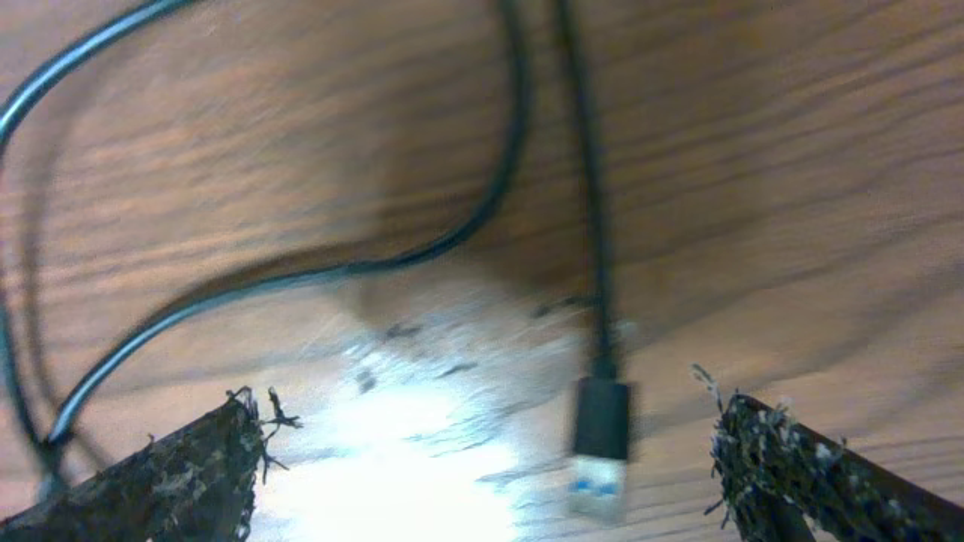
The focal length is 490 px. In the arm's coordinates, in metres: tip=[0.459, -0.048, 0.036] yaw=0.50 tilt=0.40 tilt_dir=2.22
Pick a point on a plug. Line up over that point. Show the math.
Plug: at (600, 438)
Spot straight below the gripper: (486, 385)
Offset right in the picture ≈ 0.032 m
Offset up in the picture ≈ -0.013 m
Picture right, in the arm's axes = (cos(yaw), sin(yaw)) = (cos(0.50), sin(0.50)) = (0.878, 0.479)
Picture up, in the arm's axes = (-sin(yaw), cos(yaw)) = (-0.479, 0.878)
Move = offset right · picture right + offset up · picture up = 0.032 · (0.878, 0.479) + (-0.013) · (-0.479, 0.878) = (0.034, 0.004) m
Target = tip + move = (0.459, -0.048) + (0.034, 0.004) = (0.493, -0.044) m
Length of the move = √(0.034² + 0.004²) = 0.034 m
Lined up before the move (within 0.02 m)? 0.034 ≥ 0.02, so no
